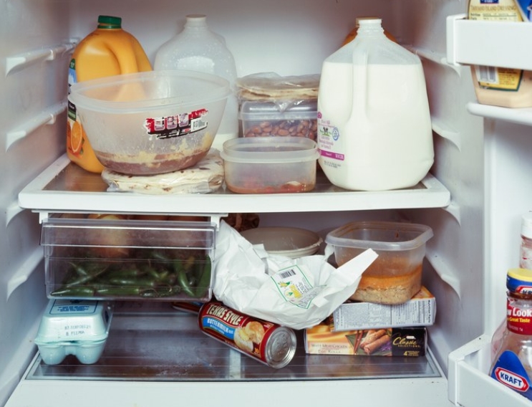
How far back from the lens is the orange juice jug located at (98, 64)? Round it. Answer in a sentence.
The orange juice jug located at (98, 64) sits about 1.8 metres away.
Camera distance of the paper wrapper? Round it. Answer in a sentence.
I'd say 1.7 metres.
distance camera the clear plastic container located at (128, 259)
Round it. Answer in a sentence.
The camera is 1.7 metres from the clear plastic container located at (128, 259).
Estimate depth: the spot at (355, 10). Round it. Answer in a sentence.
It's roughly 2.0 metres from the lens.
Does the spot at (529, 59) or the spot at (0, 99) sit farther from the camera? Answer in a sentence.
The spot at (0, 99) is further away.
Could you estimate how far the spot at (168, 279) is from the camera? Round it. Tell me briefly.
Looks like 1.7 metres.
